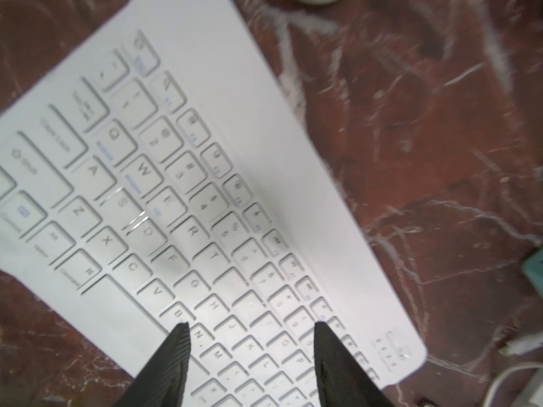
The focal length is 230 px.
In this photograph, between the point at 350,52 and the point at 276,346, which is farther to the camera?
the point at 276,346

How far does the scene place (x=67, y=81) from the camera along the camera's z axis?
0.085m

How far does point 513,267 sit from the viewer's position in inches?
6.64

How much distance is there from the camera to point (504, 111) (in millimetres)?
137

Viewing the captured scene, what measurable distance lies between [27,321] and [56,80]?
11.5 cm

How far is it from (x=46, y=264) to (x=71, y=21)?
0.099m

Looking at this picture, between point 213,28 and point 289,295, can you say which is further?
point 289,295

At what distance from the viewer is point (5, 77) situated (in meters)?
0.081

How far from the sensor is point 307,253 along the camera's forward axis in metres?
0.128

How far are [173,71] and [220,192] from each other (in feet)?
0.174

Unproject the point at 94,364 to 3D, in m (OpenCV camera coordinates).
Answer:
(-0.101, 0.086, 0.121)

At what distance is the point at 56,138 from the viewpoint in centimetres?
8.8

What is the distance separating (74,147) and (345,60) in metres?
0.128

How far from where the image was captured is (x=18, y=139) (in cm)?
8.5

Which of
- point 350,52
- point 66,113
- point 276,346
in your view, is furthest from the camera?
point 276,346

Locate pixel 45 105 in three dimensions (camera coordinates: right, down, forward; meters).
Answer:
(-0.093, -0.038, 0.085)

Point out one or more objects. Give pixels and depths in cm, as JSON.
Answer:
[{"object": "white keyboard", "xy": [172, 197], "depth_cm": 10.4}]

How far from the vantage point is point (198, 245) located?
4.41 inches
